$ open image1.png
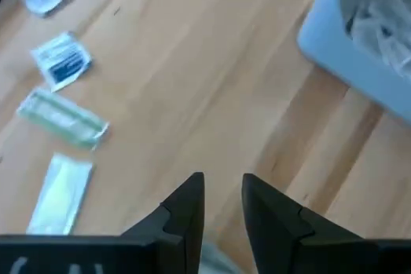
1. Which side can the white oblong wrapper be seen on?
Left
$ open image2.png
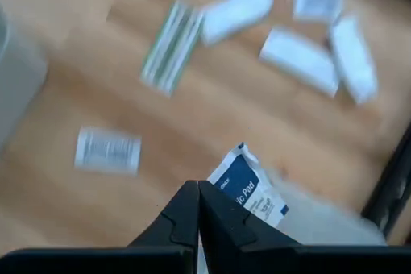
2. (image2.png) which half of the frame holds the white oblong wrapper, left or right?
Right
